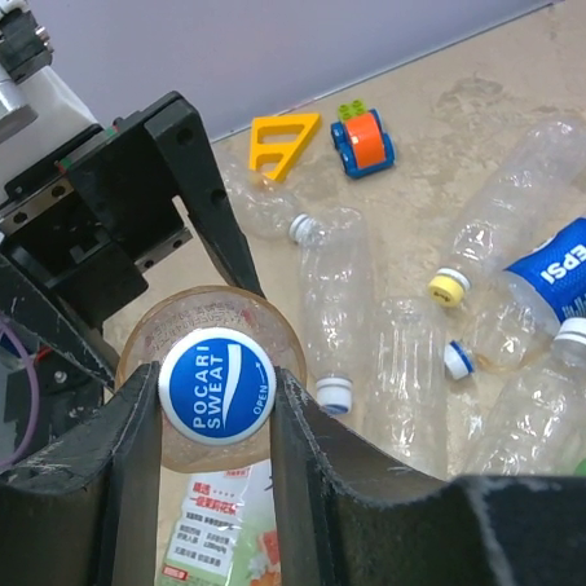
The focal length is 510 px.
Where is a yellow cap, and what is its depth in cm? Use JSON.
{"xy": [448, 291], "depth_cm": 43.8}
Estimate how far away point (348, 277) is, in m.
0.482
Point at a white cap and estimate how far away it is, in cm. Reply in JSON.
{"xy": [455, 358], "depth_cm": 42.0}
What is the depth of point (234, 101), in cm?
74.3
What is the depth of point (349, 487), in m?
0.062
